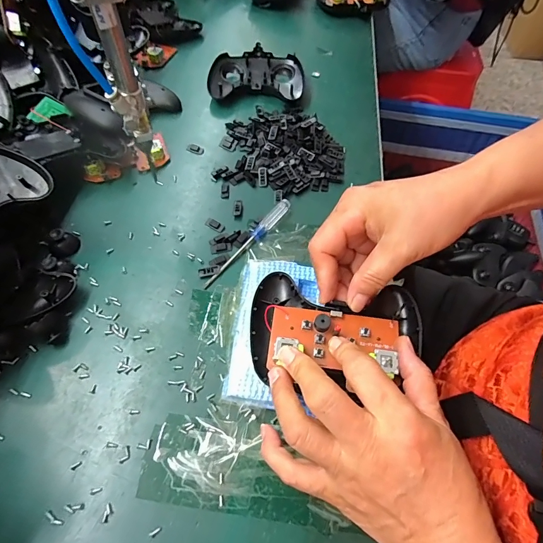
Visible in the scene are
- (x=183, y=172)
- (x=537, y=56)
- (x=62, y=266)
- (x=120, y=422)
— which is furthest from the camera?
(x=537, y=56)

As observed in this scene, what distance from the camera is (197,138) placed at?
0.418 meters

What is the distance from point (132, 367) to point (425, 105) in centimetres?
108.5

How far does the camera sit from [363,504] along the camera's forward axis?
0.653 feet

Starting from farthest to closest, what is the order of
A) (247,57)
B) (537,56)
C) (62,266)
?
(537,56) → (247,57) → (62,266)

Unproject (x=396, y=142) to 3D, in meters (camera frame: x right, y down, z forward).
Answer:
(0.395, -0.407, 1.122)

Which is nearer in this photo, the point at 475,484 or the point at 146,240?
the point at 475,484

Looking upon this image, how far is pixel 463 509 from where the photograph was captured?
0.188 metres

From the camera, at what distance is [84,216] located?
35.5 cm

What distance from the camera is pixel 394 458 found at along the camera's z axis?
18.7cm

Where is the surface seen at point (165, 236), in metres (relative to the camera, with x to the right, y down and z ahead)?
(-0.103, -0.034, 0.345)

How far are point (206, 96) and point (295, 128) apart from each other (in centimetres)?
13.8

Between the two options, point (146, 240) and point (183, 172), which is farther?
point (183, 172)

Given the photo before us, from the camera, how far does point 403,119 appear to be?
3.496 feet

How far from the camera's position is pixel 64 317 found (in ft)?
0.975

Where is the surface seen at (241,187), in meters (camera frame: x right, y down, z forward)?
(-0.032, -0.089, 0.377)

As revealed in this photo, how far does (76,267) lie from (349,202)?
250mm

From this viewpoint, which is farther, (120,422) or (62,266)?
(62,266)

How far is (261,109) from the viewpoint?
0.443 metres

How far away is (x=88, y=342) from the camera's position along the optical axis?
288mm

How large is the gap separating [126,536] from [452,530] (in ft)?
0.626

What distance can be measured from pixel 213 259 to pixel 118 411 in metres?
0.145

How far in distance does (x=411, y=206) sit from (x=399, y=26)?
96.3cm
